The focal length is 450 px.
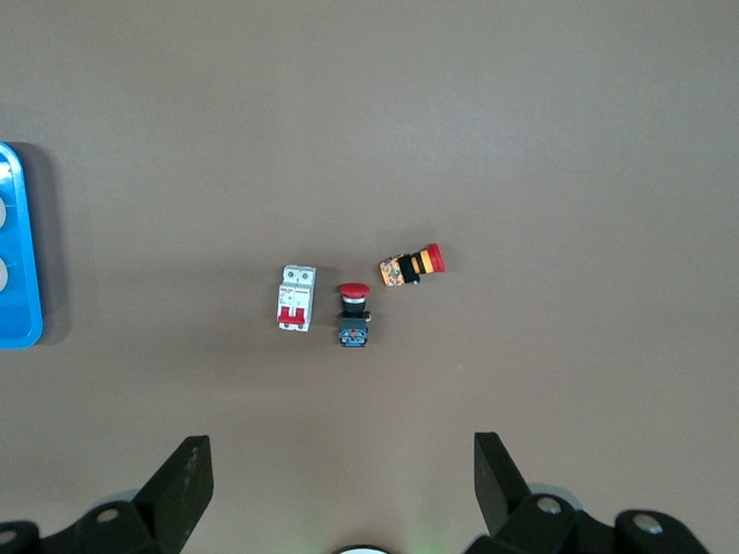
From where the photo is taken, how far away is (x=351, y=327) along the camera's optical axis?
0.566 meters

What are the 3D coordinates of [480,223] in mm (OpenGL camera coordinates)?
(138, 70, -566)

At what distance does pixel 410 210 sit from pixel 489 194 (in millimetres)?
100

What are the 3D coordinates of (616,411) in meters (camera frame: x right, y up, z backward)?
(0.338, -0.184, -0.615)

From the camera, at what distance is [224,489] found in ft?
2.119

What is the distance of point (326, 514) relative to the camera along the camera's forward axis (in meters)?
0.652

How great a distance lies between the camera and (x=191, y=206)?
565mm

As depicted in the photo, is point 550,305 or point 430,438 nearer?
point 550,305

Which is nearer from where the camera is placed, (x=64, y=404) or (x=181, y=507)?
(x=181, y=507)

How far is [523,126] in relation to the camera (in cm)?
54.2

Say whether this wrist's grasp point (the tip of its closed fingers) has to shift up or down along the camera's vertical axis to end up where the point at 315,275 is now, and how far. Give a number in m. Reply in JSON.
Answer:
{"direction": "up", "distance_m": 0.064}

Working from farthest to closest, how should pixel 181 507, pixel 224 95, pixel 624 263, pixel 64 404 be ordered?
pixel 64 404
pixel 624 263
pixel 224 95
pixel 181 507

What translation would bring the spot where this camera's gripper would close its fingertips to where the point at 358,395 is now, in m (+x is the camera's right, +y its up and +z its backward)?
(-0.008, -0.100, -0.450)

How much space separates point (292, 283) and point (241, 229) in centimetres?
10.5

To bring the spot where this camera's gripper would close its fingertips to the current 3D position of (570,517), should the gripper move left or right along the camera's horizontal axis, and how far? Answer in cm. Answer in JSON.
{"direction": "right", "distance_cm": 5.6}

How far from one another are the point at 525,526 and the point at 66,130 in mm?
655

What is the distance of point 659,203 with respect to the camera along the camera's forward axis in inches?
21.96

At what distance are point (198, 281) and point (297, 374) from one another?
0.594 ft

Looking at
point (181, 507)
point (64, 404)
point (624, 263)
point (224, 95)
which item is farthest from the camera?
point (64, 404)

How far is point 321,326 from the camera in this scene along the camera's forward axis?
595 millimetres

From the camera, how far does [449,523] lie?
0.653 meters

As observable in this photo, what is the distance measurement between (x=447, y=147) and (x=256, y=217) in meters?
0.254

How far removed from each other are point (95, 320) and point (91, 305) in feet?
0.069

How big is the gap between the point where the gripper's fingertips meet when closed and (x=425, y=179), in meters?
0.439

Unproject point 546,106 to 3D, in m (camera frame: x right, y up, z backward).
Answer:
(0.211, 0.208, -0.537)

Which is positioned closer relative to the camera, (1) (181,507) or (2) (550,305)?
(1) (181,507)

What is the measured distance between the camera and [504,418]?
61.9 centimetres
